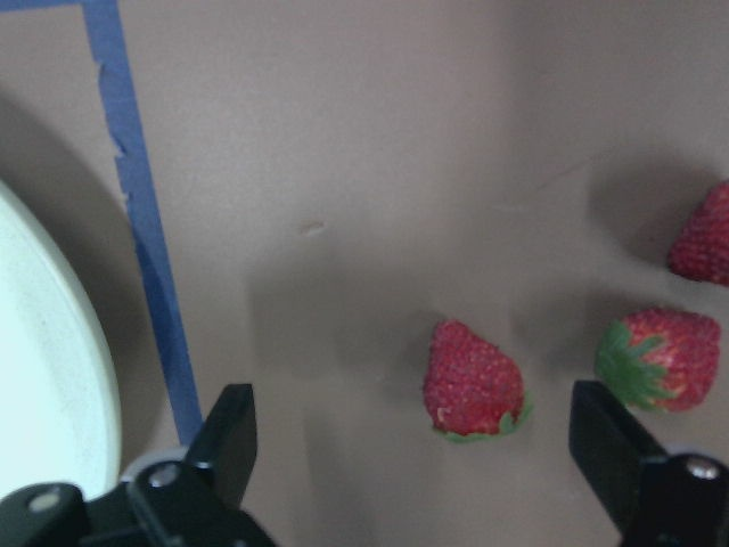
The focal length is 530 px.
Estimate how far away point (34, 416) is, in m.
0.169
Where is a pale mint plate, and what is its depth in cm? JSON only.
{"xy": [59, 393], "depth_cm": 16.4}
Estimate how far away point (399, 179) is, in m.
0.156
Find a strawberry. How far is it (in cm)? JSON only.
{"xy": [656, 361], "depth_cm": 14.7}
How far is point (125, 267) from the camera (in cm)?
16.3
